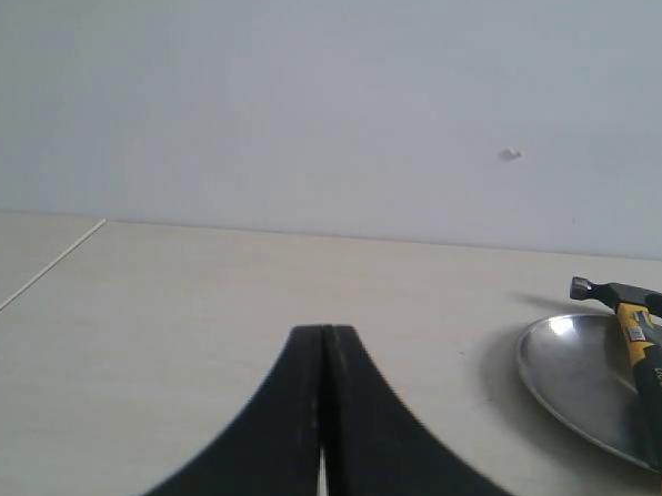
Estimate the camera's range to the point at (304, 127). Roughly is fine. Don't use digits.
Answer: sixty-four centimetres
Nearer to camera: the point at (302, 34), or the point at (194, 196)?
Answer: the point at (302, 34)
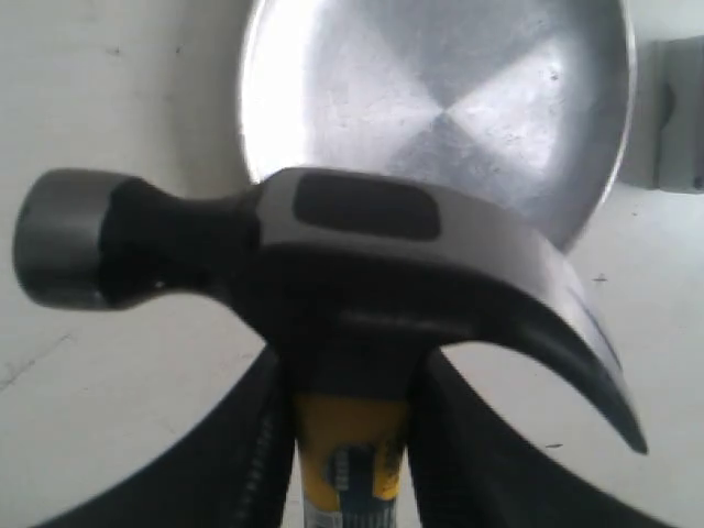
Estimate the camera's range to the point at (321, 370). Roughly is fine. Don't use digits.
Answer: eight centimetres
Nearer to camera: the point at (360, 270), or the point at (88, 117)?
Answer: the point at (360, 270)
